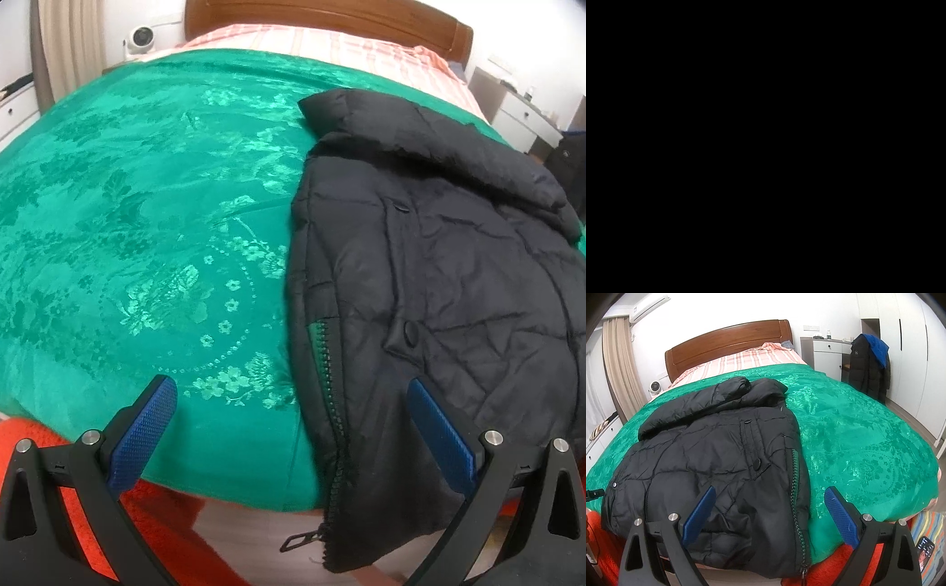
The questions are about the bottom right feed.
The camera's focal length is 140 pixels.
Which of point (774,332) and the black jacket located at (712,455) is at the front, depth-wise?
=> the black jacket located at (712,455)
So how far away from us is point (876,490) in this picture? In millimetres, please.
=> 147 mm
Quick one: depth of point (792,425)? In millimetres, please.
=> 237 mm
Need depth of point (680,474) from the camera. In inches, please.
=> 6.9 in
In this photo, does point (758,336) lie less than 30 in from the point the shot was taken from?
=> no
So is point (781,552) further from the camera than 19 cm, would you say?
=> no
